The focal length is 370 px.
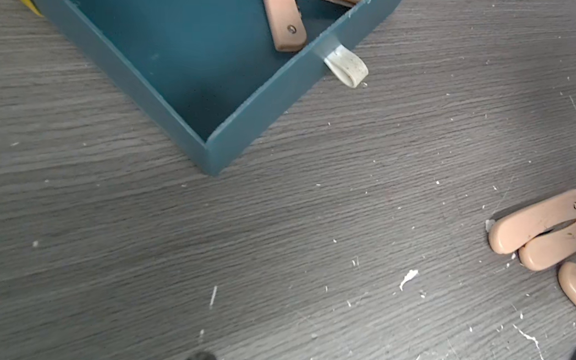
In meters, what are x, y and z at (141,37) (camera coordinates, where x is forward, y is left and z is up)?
(0.237, 0.079, 0.077)

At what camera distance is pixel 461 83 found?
26.9cm

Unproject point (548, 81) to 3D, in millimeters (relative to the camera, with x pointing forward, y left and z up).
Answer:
(286, -234, 84)

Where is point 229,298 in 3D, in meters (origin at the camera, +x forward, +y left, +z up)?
(0.213, 0.028, -0.058)

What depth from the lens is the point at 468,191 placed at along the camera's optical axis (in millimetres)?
248

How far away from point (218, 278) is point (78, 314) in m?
0.059

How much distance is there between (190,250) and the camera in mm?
216

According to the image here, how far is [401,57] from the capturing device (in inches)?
10.46

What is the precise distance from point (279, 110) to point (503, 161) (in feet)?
0.583

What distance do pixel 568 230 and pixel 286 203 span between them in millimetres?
220

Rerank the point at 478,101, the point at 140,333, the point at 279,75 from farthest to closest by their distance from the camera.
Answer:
the point at 478,101 > the point at 140,333 > the point at 279,75

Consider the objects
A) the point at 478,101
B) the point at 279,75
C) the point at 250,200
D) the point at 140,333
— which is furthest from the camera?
the point at 478,101

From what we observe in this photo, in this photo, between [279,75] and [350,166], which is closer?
[279,75]

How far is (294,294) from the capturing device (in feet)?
0.713

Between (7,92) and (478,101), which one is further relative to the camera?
(478,101)

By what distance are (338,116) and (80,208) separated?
14.6 cm

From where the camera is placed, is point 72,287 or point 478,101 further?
point 478,101

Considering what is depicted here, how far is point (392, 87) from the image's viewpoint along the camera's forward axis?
25.8 cm

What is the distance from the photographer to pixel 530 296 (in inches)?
9.29

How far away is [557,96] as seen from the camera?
0.930 feet

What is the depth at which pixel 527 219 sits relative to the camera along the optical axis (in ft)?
0.788

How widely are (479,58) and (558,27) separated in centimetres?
11.6

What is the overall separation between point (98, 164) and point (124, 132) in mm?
19
